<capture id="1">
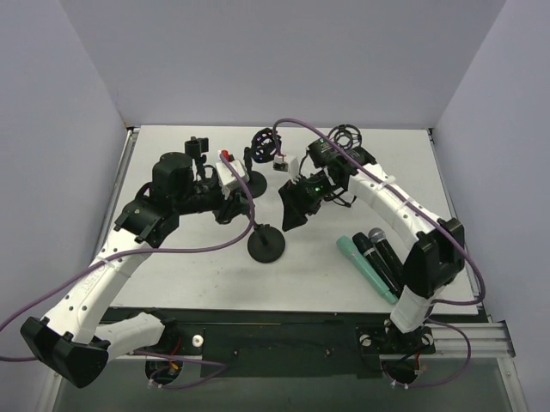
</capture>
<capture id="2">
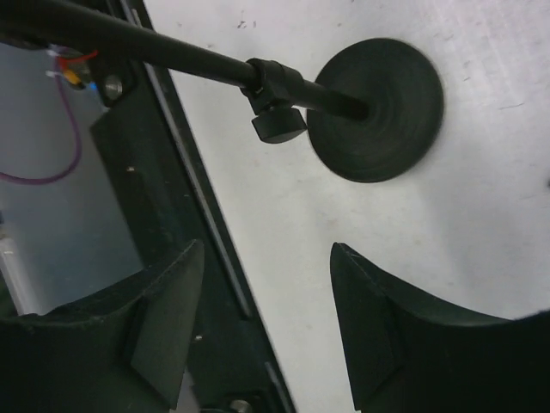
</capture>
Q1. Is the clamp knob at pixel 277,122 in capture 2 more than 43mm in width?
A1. no

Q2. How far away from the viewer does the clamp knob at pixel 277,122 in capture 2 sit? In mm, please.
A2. 167mm

